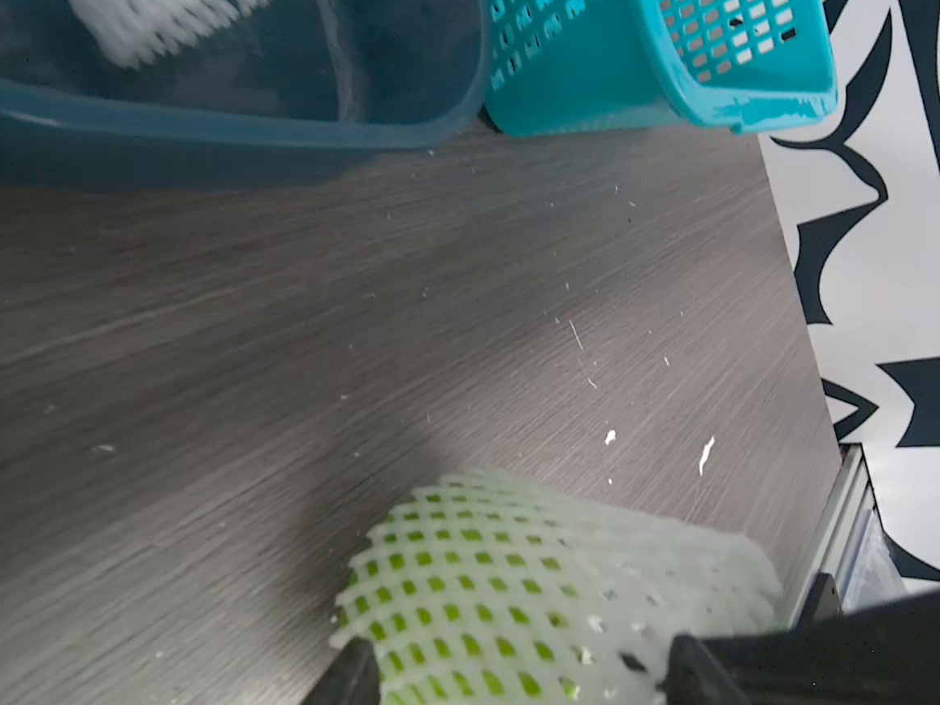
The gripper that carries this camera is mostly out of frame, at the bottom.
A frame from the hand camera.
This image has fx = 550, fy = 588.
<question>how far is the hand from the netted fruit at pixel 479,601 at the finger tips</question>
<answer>The gap is 3.6 cm.</answer>
